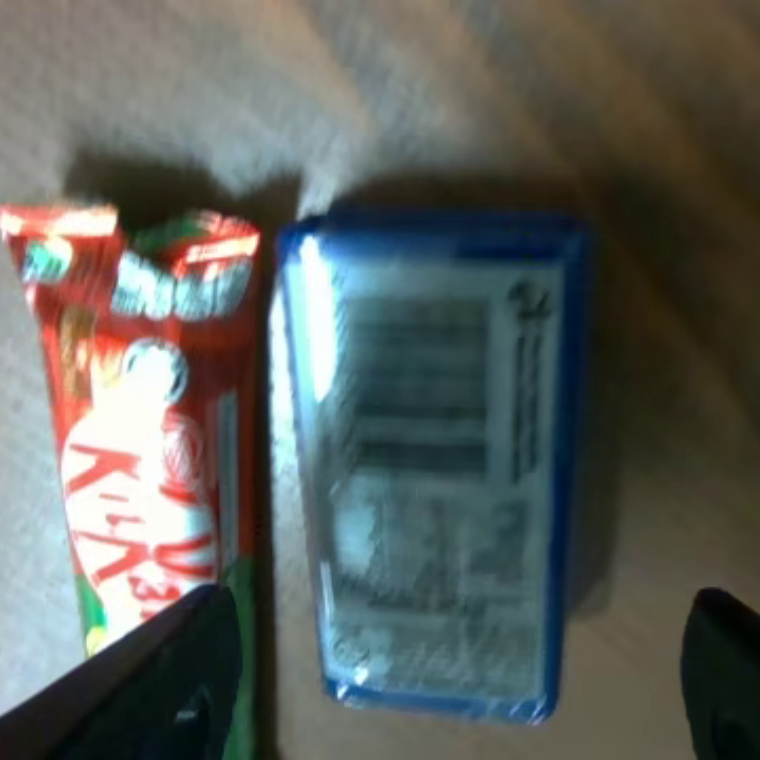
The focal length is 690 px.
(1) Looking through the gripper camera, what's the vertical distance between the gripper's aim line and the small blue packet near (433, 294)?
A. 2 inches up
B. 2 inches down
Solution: A
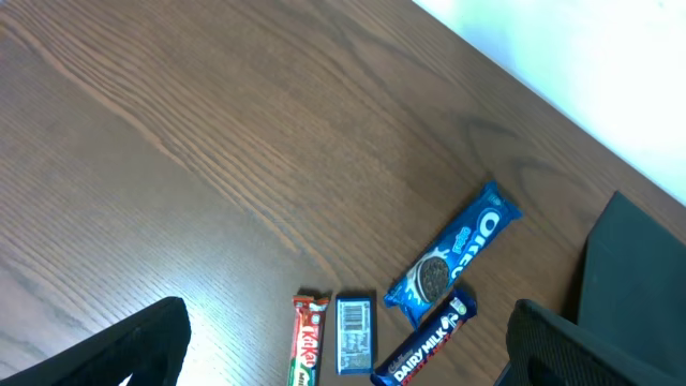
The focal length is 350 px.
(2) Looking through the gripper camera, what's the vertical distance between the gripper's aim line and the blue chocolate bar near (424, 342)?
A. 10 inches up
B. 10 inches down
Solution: B
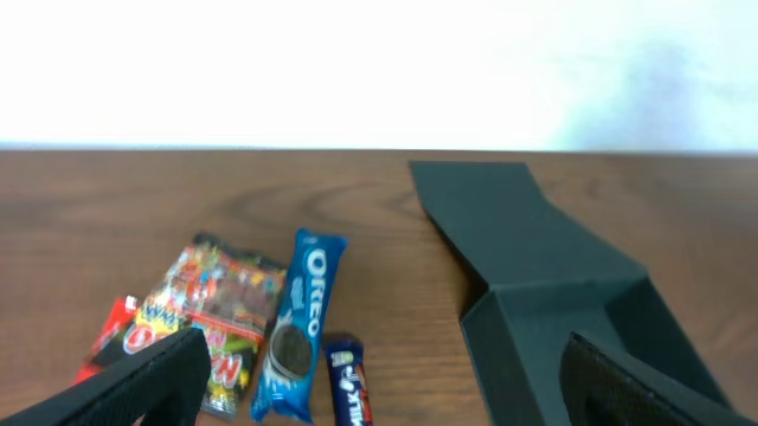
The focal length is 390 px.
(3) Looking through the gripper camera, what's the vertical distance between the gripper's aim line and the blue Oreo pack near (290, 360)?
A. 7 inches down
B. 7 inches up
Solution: A
